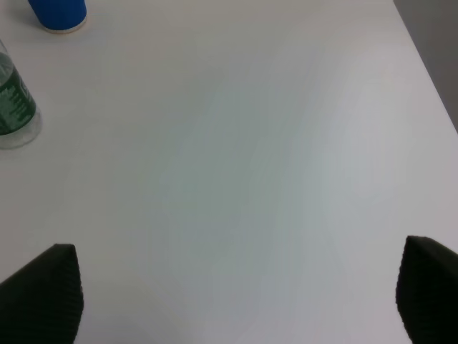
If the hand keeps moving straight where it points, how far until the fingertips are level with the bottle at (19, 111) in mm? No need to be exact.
Approximately 279 millimeters
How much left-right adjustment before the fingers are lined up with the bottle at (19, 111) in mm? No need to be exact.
187 millimeters left
